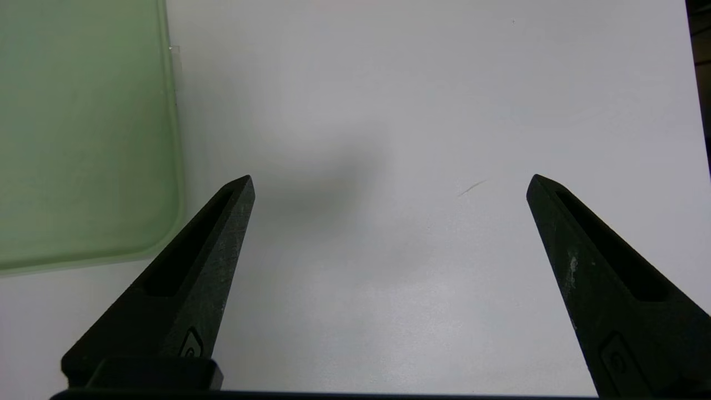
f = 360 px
For this image, is pixel (294, 350) less than 0.12 metres away from the camera? Reply YES or NO.
NO
Determine the distance from pixel (274, 21) to pixel (515, 186).
0.213 metres
Now find how far pixel (345, 93) is from pixel (294, 350).
0.183 metres
How much distance separates the camera from pixel (274, 21)?
0.256 metres
Find the distance between pixel (362, 166) and the camera.
0.256 metres
